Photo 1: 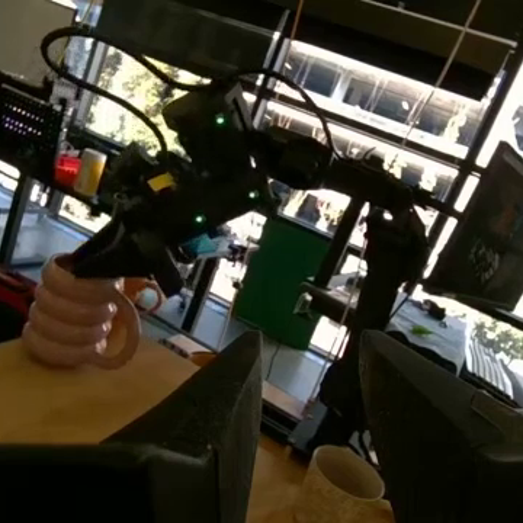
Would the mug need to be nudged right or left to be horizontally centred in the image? right
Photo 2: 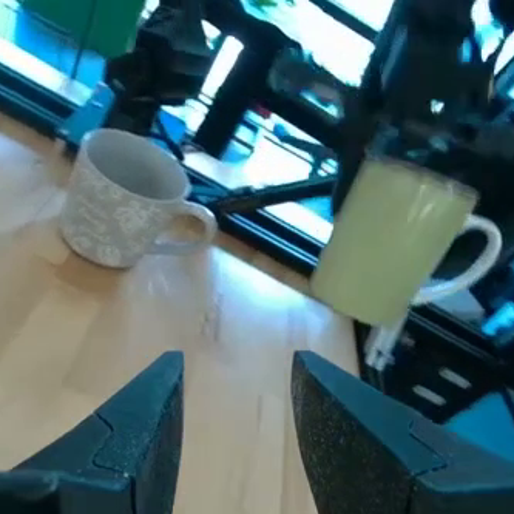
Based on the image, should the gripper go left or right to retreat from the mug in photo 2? right
